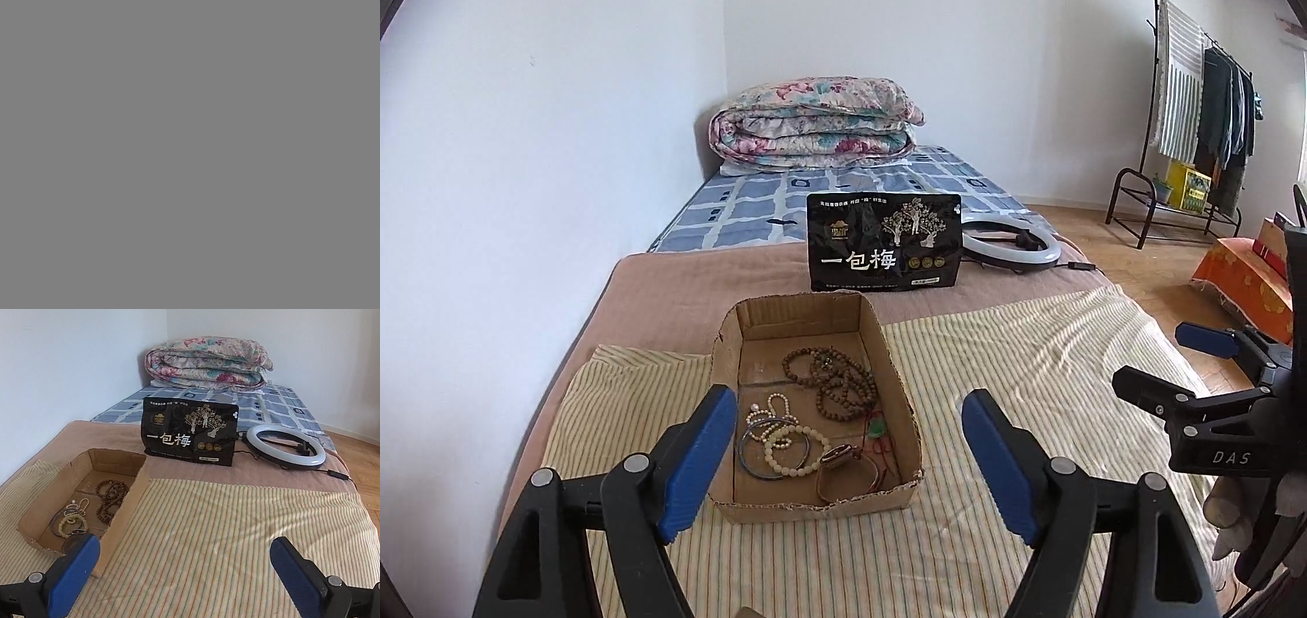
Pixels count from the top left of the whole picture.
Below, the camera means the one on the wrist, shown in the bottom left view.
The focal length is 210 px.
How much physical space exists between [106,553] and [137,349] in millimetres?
1181

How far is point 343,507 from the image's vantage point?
0.360 meters

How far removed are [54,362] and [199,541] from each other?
2.434 ft

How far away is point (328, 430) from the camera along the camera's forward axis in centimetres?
154.9

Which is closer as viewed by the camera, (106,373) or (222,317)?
(106,373)

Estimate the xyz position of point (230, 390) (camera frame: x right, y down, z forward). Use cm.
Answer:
(24.1, -43.4, 114.9)

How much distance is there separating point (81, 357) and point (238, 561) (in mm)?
882

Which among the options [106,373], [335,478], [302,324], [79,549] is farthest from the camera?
[302,324]

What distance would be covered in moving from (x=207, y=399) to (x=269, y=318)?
0.994 meters

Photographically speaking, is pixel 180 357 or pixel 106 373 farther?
pixel 180 357

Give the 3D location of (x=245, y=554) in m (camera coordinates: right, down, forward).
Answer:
(0.090, 0.143, 0.298)

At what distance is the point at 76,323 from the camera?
58.5 cm

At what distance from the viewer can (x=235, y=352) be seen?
99.2cm

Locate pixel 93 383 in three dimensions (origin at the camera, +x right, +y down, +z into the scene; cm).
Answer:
(-42.8, -36.6, 79.7)

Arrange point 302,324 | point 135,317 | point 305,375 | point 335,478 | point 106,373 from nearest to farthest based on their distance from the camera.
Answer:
1. point 335,478
2. point 106,373
3. point 135,317
4. point 302,324
5. point 305,375

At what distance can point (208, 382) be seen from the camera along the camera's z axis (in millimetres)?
1154

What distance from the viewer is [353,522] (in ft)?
1.063

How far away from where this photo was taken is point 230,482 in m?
0.449

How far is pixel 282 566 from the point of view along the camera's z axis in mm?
88

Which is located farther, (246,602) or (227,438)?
(227,438)

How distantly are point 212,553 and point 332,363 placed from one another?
1755 mm

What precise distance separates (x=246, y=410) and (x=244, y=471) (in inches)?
19.56

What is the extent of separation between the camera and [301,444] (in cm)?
56.4
